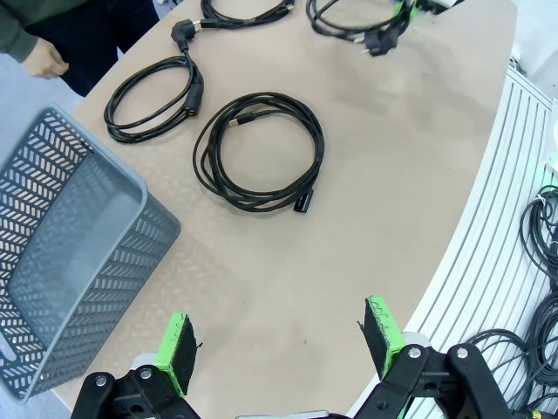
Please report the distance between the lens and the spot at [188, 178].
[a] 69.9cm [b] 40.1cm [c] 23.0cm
b
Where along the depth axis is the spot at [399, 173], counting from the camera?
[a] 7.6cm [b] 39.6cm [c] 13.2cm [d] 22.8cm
b
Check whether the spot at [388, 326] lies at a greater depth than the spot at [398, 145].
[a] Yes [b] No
b
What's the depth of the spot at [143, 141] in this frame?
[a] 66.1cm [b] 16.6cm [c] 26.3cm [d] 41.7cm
d
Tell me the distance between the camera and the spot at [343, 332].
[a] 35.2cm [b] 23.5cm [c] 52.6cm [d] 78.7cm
a
